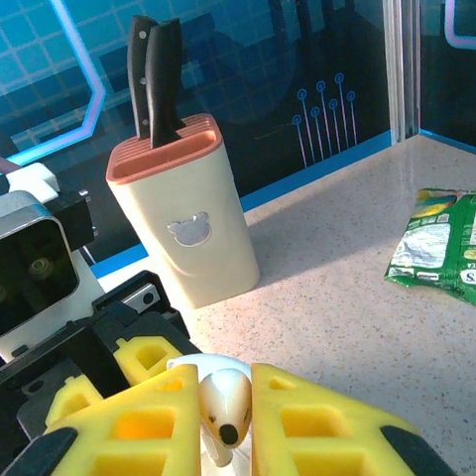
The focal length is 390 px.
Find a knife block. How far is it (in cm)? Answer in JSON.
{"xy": [174, 188], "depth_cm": 40.5}
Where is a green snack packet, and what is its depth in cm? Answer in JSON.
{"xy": [455, 248], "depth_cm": 41.9}
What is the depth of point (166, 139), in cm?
43.9
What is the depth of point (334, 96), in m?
0.69
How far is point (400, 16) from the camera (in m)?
0.63
